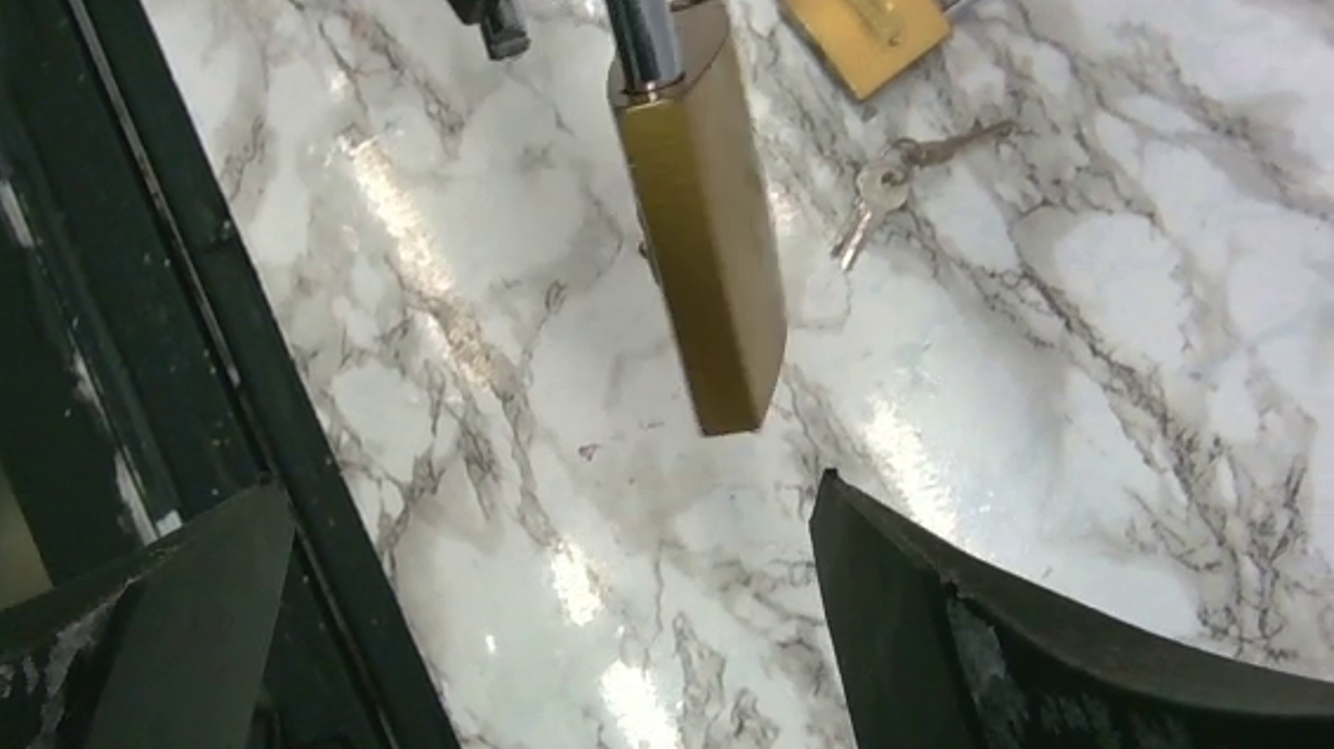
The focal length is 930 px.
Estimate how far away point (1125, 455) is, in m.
0.36
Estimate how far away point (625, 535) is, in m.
0.40
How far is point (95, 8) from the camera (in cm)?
44.8
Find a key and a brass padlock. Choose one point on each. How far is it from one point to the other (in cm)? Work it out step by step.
Key: at (887, 180), depth: about 38.0 cm
Brass padlock: at (859, 5), depth: about 36.8 cm
Difference across the image: about 6.9 cm
Depth difference = 38.0 - 36.8 = 1.2 cm
Straight-line distance = sqrt(difference across the image^2 + depth difference^2) = sqrt(6.9^2 + 1.2^2) = 7.0 cm
